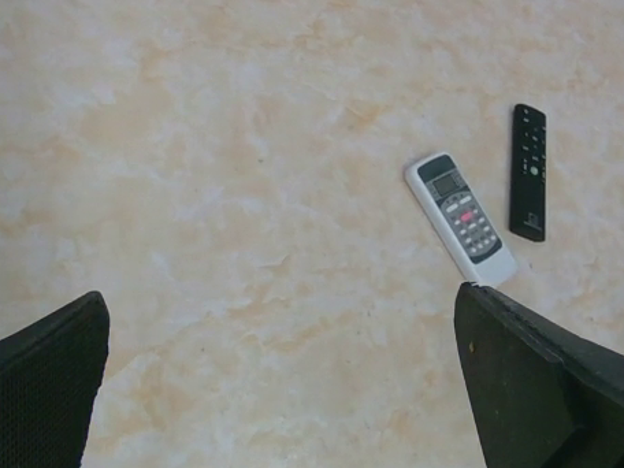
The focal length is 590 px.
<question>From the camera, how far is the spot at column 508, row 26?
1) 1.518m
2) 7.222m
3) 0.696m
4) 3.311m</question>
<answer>3)</answer>
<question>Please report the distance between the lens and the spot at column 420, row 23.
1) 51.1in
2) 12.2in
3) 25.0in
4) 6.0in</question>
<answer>3)</answer>
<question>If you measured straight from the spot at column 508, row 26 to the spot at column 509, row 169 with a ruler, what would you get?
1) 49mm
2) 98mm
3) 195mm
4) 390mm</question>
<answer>3)</answer>
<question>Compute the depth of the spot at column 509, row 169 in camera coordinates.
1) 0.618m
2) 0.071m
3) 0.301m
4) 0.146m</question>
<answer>1)</answer>
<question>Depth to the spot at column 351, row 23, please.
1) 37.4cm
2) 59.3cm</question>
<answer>2)</answer>
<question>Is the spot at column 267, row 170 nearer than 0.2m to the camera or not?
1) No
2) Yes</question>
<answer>1)</answer>
